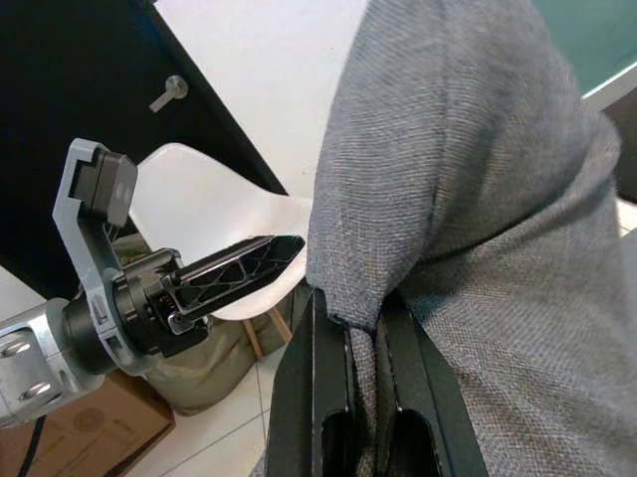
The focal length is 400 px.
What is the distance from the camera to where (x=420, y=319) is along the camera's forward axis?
0.108 m

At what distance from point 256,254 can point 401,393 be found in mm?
166

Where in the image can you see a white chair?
[224,218]

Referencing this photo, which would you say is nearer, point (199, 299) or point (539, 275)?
point (539, 275)

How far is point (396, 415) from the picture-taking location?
6.9cm

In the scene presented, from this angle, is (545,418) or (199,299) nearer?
(545,418)

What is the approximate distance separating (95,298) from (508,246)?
194 millimetres

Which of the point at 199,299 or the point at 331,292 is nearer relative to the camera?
the point at 331,292

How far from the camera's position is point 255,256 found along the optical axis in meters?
0.229

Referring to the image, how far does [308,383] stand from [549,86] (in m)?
0.089

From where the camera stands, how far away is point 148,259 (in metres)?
0.234

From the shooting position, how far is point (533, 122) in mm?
98

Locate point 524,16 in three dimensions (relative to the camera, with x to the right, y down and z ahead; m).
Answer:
(0.047, -0.049, 0.091)

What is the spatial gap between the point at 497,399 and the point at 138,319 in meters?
0.183

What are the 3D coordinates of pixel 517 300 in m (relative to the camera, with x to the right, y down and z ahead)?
(0.053, 0.018, 0.107)

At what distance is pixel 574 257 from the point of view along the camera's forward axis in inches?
4.48

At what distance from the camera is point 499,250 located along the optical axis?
0.357 feet

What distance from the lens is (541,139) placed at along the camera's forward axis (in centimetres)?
10.1
